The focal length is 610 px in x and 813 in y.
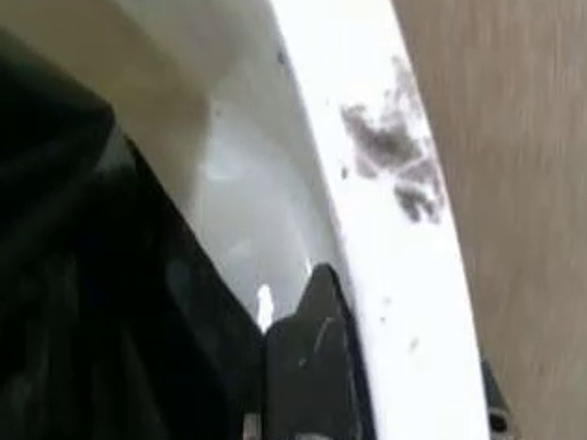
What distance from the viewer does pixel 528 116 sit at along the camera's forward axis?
0.441 metres

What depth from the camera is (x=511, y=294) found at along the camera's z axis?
1.406 feet

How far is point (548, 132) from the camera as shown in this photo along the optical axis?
0.438 meters

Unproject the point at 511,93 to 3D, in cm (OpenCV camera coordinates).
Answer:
(15.6, -6.7, 44.5)

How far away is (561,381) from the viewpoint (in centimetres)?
41.6

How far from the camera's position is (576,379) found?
414mm

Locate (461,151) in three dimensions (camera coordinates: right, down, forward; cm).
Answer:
(12.1, -3.7, 44.6)

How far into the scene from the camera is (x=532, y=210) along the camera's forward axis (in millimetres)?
434

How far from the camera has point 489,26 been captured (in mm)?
453

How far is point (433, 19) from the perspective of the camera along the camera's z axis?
1.508ft

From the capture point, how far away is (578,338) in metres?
0.418
